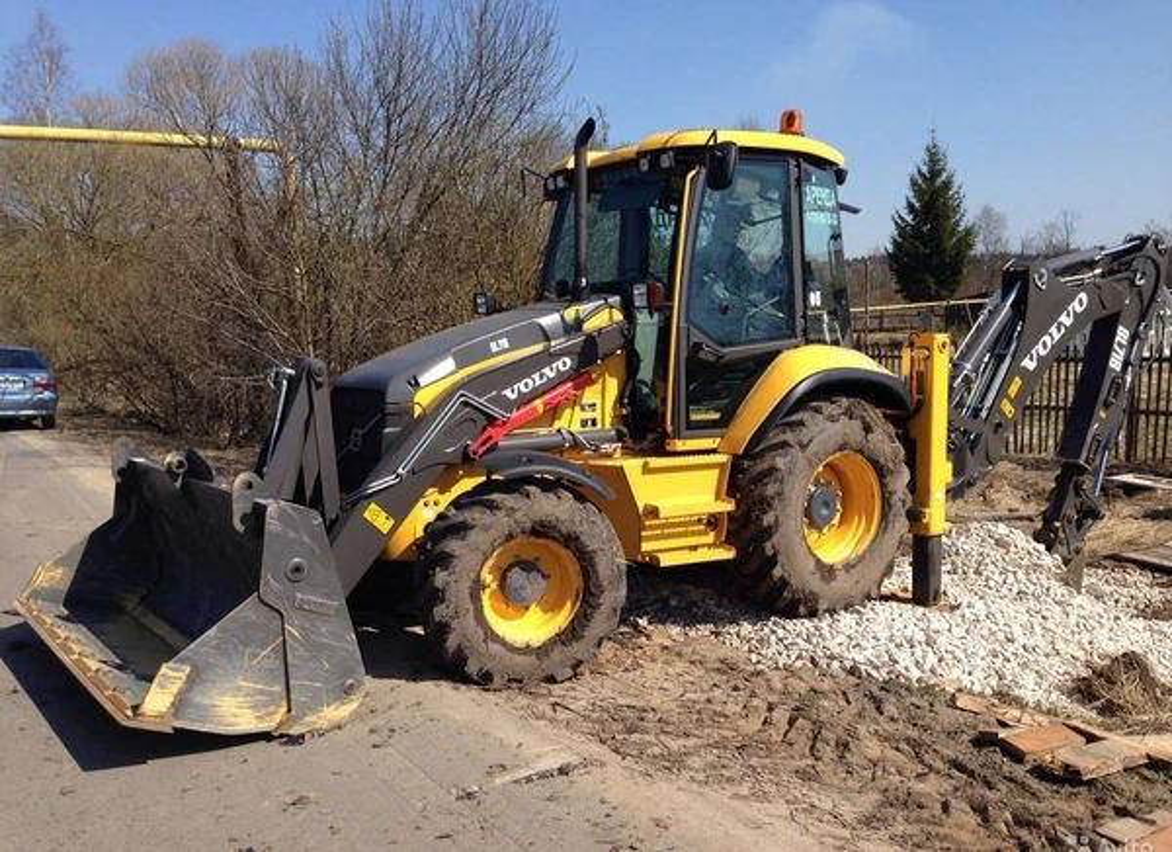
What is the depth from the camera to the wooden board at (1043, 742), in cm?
465.2
